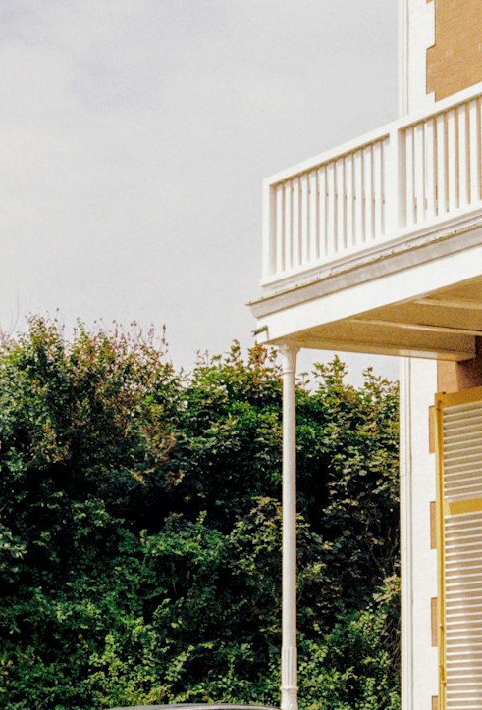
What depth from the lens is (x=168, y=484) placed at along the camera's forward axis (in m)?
22.1

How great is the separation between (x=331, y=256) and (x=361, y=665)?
10.2 metres

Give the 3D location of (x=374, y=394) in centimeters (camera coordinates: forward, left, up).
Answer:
(2374, -197, -59)

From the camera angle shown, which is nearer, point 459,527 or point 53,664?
point 459,527

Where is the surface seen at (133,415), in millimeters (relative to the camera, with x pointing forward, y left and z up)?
(22026, 1489, -833)

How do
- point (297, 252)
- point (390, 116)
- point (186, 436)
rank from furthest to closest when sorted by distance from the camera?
point (186, 436) → point (390, 116) → point (297, 252)

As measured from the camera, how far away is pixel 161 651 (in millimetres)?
20870

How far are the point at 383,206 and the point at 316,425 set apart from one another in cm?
1071

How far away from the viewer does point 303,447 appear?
75.1 feet

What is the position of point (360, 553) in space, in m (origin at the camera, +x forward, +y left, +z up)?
(22.84, -1.71, -2.84)

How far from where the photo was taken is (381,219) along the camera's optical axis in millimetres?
12966

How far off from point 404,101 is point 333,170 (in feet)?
5.95

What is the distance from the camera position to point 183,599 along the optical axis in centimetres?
2132

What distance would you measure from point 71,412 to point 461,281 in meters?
10.6

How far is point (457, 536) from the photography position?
44.5 ft

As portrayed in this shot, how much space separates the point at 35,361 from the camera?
21318 mm

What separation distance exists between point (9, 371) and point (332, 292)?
359 inches

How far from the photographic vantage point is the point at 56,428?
2125cm

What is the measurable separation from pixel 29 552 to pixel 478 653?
30.0 ft

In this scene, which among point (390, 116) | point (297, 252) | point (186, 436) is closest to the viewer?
point (297, 252)

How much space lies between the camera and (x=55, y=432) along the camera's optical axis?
2114cm

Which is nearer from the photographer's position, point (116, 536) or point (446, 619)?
point (446, 619)
